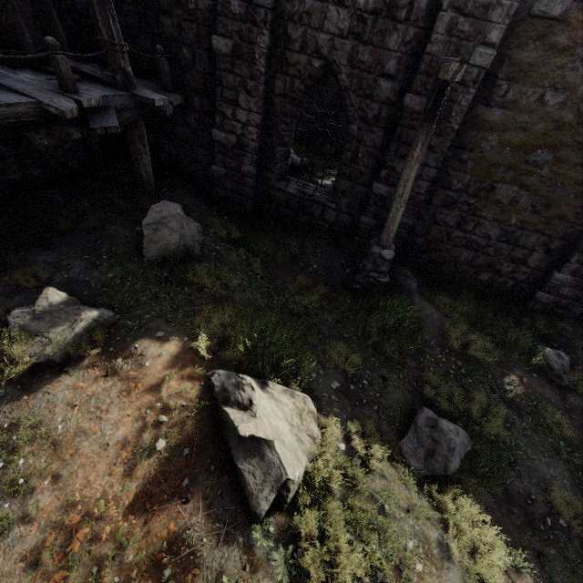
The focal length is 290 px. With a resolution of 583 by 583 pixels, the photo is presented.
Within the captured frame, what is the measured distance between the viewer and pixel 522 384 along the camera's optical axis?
6.71m

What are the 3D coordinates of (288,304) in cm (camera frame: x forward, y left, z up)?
(643, 7, -29)

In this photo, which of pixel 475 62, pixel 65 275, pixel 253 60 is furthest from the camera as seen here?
pixel 253 60

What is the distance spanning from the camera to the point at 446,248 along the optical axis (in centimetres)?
850

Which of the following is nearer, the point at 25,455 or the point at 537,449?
the point at 25,455

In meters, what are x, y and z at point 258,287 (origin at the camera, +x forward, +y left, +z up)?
(6.38, 0.73, 0.09)

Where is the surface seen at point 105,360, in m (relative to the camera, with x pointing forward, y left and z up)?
(4.28, 2.73, -1.01)

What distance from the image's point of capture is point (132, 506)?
10.4ft

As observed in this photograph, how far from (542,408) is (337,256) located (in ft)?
19.1

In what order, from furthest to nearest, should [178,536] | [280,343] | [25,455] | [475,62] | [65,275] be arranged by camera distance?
[475,62] > [65,275] > [280,343] > [25,455] > [178,536]

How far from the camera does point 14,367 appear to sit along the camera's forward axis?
3.94 metres

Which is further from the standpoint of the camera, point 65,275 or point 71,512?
point 65,275

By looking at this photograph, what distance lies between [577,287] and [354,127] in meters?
7.29

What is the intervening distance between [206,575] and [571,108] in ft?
32.8

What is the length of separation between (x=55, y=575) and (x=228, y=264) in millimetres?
5189

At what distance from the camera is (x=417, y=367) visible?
6.18m

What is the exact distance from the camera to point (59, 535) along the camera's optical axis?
2.95m

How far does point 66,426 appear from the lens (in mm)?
3584

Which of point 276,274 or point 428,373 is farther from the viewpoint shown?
point 276,274

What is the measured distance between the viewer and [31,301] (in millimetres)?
4848

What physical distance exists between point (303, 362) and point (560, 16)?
7949 millimetres

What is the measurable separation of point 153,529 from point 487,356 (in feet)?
23.3

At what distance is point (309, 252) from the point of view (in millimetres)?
8484
